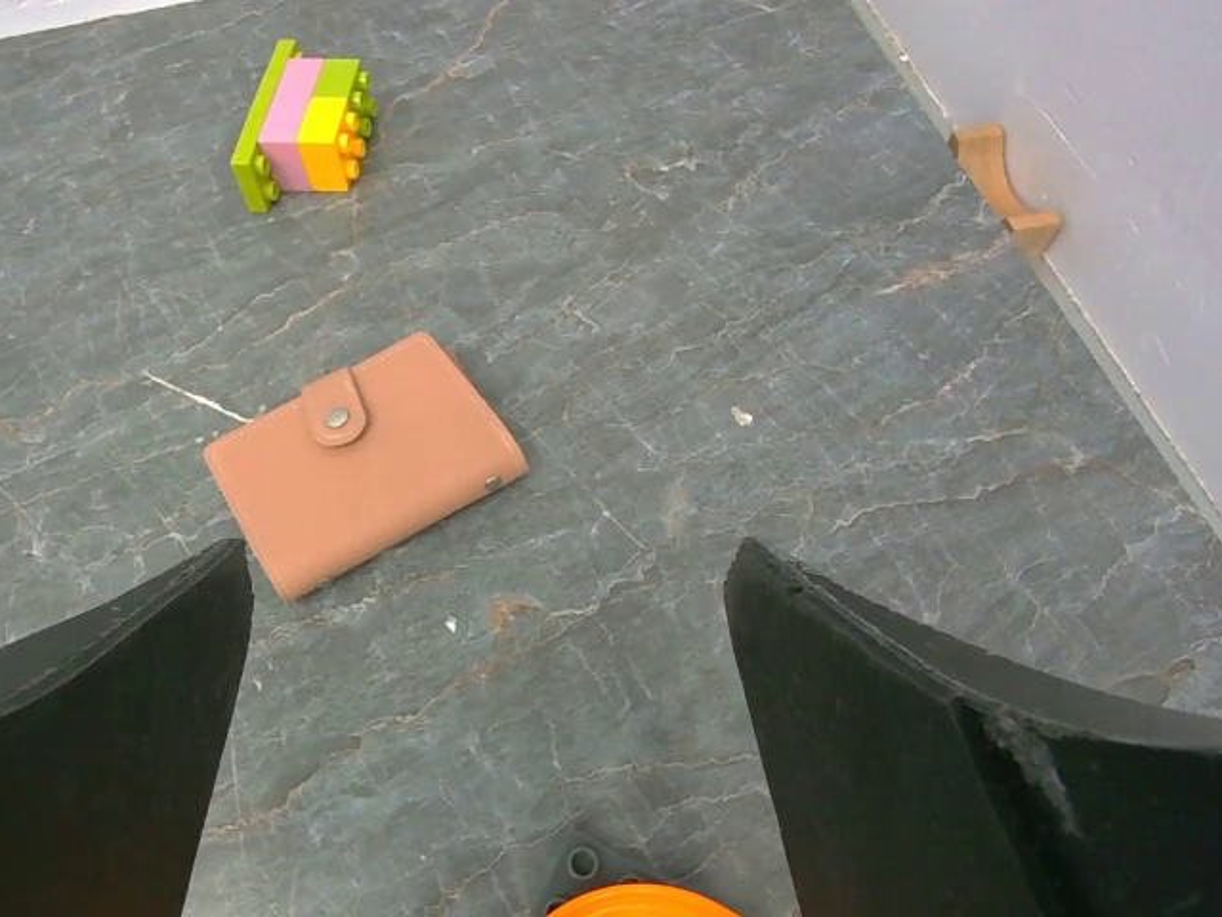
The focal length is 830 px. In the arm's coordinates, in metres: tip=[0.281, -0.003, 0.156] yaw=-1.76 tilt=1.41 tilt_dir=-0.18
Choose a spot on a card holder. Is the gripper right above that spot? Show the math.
Card holder: at (361, 461)
Where the gripper would land: (528, 733)
Gap right in the image ≈ -0.061 m
Gap up in the image ≈ 0.098 m
Image right, in the arm's axes = (cos(yaw), sin(yaw)) = (cos(-1.76), sin(-1.76)) = (-0.188, -0.982)
Image up, in the arm's axes = (-sin(yaw), cos(yaw)) = (0.982, -0.188)
Move = gap right × image right + gap up × image up = -0.061 × (-0.188, -0.982) + 0.098 × (0.982, -0.188) = (0.108, 0.041) m
Target = tip + move = (0.281, -0.003) + (0.108, 0.041) = (0.389, 0.038) m
Length of the move = √(0.108² + 0.041²) = 0.116 m
Lined up (within 0.02 m)? 0.116 ≥ 0.02, so no
